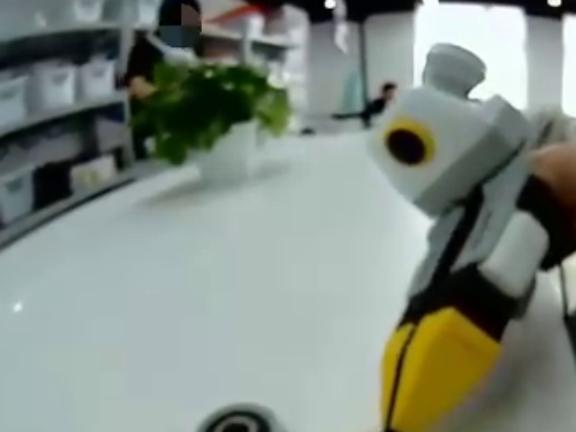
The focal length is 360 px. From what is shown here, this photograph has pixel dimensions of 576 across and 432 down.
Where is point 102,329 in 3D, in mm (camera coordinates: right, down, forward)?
(-171, 87, 281)

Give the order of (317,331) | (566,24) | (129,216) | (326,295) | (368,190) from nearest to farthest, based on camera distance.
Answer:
(317,331)
(326,295)
(368,190)
(129,216)
(566,24)

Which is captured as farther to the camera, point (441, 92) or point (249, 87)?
point (249, 87)

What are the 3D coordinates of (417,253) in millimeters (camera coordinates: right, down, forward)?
(119, 33, 317)

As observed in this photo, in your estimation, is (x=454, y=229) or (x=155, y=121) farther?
(x=155, y=121)

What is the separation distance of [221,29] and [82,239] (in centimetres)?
294.2

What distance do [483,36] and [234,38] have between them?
3.314m

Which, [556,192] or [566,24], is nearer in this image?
[556,192]

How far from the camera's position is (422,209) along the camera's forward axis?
198mm

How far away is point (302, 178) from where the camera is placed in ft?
2.379

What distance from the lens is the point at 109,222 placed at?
2.272 feet

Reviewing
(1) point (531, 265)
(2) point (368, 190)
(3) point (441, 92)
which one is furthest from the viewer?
(2) point (368, 190)

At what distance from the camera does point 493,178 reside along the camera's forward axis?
0.158 metres

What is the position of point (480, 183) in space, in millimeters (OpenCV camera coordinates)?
(96, -20, 166)

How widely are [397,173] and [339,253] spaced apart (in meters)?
0.162

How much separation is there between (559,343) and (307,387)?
159 millimetres

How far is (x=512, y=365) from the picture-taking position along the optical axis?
0.159m

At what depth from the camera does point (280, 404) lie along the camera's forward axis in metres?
0.170

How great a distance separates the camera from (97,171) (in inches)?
88.71

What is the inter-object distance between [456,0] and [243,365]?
5557mm

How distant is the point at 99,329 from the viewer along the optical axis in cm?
28.3

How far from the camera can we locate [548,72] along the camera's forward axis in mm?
3729

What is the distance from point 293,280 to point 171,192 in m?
0.630
